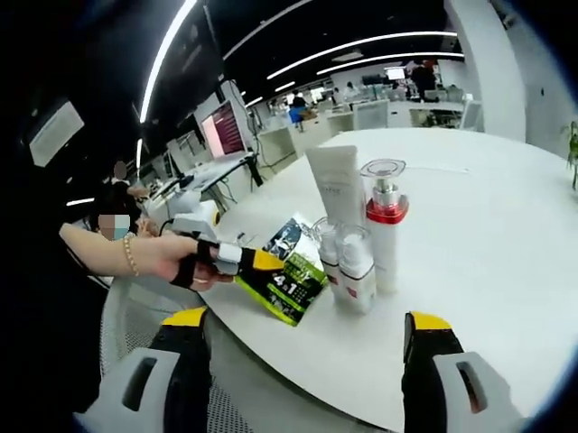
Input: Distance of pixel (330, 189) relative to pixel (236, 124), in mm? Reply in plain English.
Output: The distance from pixel (236, 124) to pixel (330, 189) is 628 mm.
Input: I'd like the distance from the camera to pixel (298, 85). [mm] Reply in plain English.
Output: The distance between the lens and pixel (298, 85) is 4289 mm.
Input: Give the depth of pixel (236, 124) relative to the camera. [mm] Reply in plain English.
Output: Pixel (236, 124) is at a depth of 631 mm.
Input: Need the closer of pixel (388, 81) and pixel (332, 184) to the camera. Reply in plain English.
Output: Depth-wise, of pixel (388, 81) and pixel (332, 184), the nearer is pixel (332, 184).
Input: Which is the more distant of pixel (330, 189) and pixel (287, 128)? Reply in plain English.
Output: Of pixel (330, 189) and pixel (287, 128), the camera is farther from pixel (287, 128).
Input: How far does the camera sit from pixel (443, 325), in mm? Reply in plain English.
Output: Pixel (443, 325) lies at roughly 69 mm from the camera.
